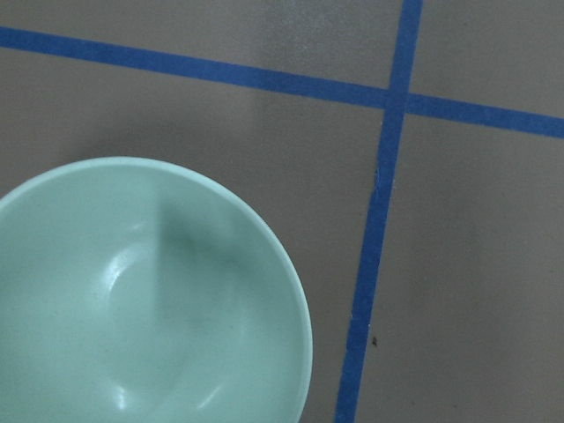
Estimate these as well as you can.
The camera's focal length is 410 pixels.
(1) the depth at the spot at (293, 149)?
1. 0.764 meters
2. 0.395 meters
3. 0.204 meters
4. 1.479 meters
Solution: 3.
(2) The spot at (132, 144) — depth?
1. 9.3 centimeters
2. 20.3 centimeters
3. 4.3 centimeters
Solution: 2.
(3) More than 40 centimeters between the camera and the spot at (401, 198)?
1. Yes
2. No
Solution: 2.
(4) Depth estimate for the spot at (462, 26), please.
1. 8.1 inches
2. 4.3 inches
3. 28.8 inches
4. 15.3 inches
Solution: 1.
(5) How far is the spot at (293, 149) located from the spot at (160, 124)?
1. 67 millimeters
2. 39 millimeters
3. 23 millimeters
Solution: 1.
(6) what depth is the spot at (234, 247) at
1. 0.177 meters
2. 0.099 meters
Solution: 1.
